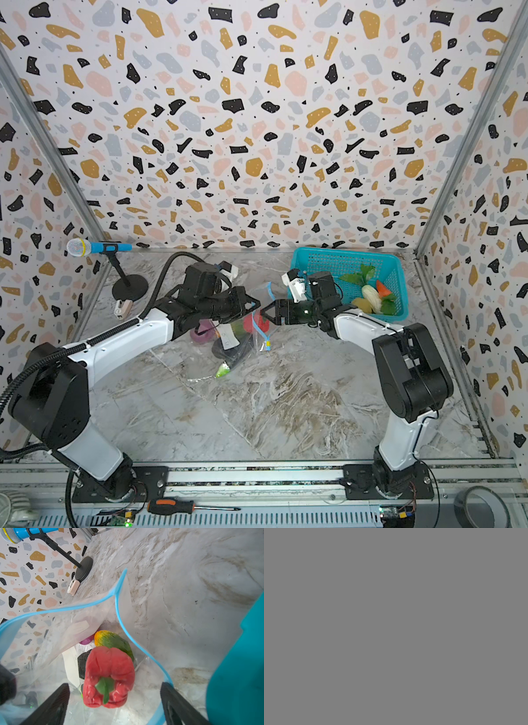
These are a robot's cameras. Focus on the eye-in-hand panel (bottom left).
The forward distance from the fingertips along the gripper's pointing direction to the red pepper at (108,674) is 2 cm.
